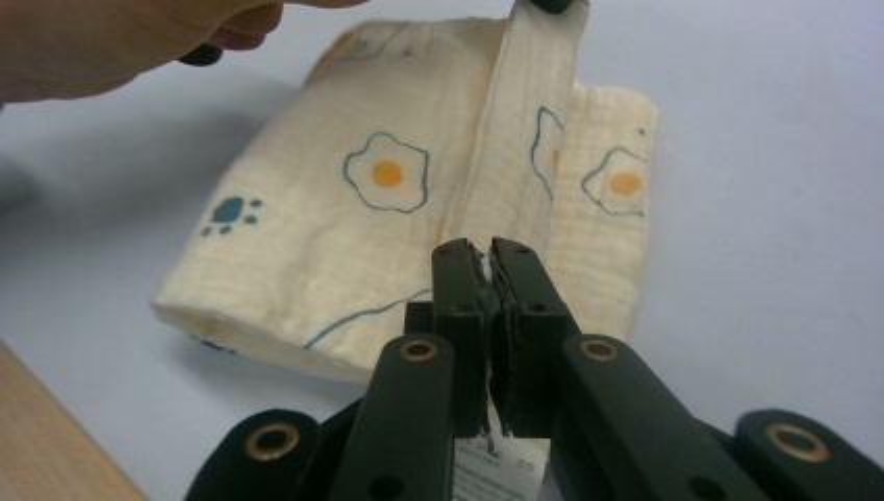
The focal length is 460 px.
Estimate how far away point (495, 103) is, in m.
0.14
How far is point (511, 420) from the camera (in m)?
0.08
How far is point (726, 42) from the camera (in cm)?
21.9
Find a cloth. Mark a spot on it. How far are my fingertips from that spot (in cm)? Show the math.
Where the fingertips would meet: pixel (477, 276), depth ≈ 11.2 cm
Cloth: pixel (440, 140), depth ≈ 15.7 cm
Forward = object depth − fingertip depth = 15.7 − 11.2 = 4.5 cm
Right of the fingertips ≈ -0.9 cm
Down from the fingertips ≈ -4.4 cm
Total distance = √(forward² + right² + down²) = √(4.5² + (-0.9)² + (-4.4)²) = 6.4 cm
